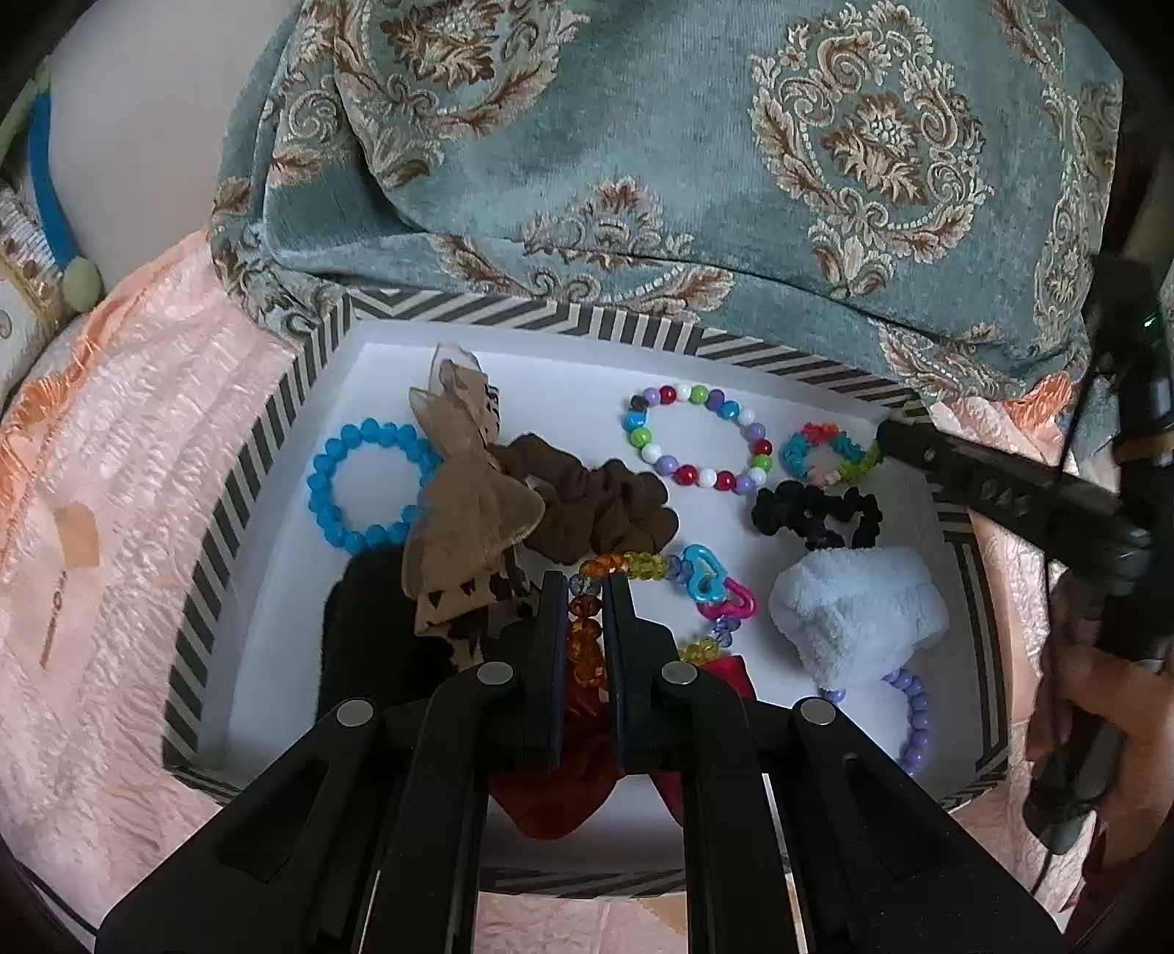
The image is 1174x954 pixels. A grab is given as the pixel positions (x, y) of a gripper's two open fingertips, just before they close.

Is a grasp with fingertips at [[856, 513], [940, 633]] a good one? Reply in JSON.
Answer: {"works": false, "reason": "slips"}

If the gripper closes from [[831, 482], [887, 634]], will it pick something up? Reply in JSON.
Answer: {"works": false, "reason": "finger_hits_object"}

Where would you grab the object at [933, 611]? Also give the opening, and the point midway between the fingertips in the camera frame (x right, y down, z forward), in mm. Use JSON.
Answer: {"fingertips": [[816, 545], [904, 684]], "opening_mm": 78, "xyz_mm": [122, 58, 161]}

